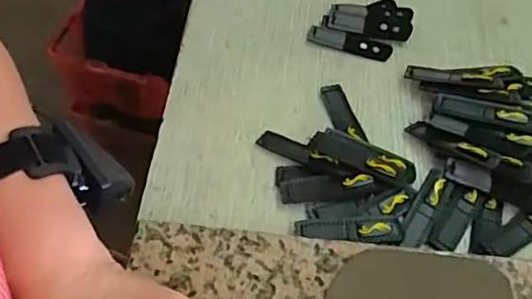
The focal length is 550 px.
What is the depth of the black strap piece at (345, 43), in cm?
52.2
